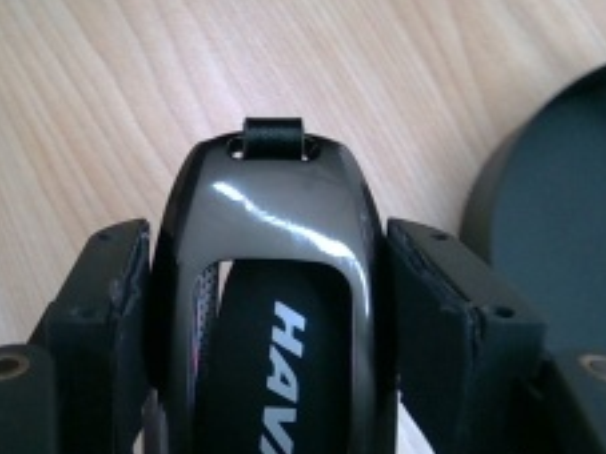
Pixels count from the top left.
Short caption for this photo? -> Glossy key fob above a wood-grain surface
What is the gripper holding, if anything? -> It appears to be holding a glossy dark key fob between its two black fingers.
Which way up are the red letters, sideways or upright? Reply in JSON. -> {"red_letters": false, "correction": "The letters are white, not red", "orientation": "roughly sideways"}
I want to know how far the glossy black key fob @ (276, 313) is from the spot at pixel (471, 335). -> 2.6 cm
Estimate the distance from the camera to the spot at pixel (329, 313). -> 8.4 cm
whether the spot at pixel (537, 1) is farther from the viewer than the glossy black key fob @ (276, 313) -> yes
